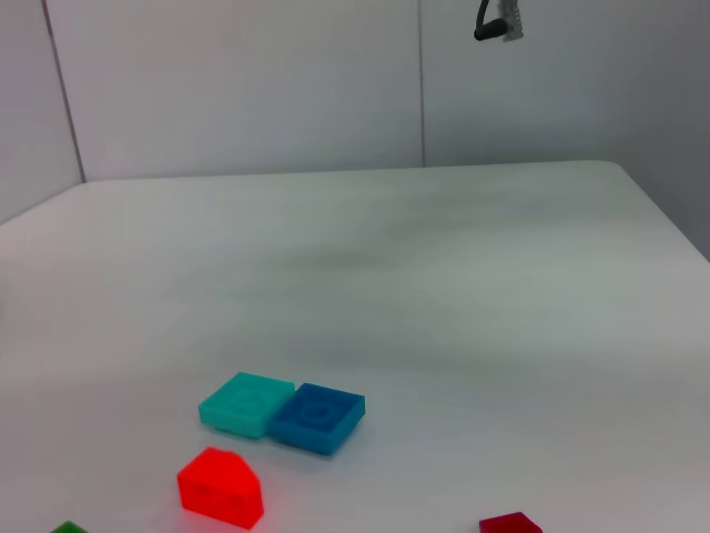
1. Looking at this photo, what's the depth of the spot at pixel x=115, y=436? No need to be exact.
approx. 304mm
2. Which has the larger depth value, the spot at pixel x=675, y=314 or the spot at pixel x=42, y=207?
the spot at pixel x=42, y=207
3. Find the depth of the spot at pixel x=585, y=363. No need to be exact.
approx. 331mm
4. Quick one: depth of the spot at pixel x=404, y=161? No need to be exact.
approx. 753mm
